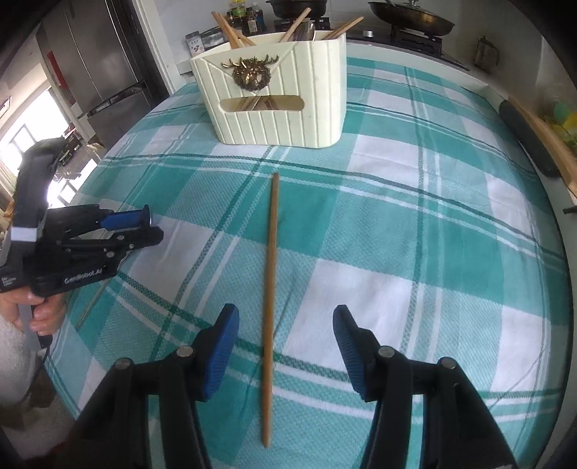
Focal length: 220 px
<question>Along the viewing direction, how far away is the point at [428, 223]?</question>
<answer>I'd estimate 168 millimeters.</answer>
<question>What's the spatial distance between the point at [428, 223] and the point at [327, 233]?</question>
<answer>Roughly 96 millimeters in a straight line.</answer>
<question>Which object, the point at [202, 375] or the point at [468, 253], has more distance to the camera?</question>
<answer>It would be the point at [468, 253].</answer>
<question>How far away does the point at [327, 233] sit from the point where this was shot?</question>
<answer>The depth is 178 millimeters.</answer>
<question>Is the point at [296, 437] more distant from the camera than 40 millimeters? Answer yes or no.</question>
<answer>Yes.</answer>
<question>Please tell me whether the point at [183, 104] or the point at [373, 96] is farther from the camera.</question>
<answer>The point at [183, 104] sits farther back.</answer>
